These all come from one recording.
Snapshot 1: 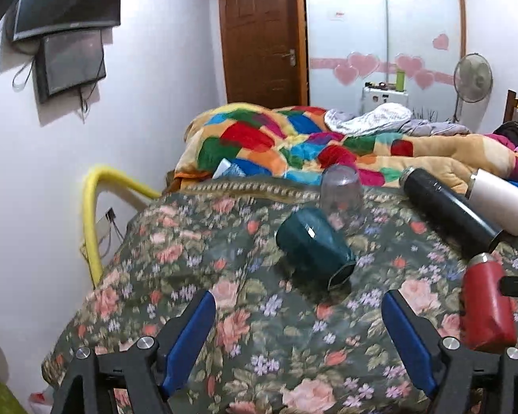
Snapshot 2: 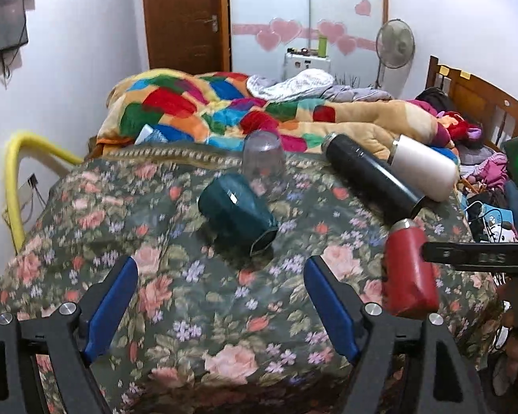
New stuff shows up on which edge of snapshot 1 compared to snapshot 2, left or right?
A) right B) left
B)
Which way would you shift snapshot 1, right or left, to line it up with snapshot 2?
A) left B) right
A)
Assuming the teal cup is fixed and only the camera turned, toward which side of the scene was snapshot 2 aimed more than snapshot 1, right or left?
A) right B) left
A)
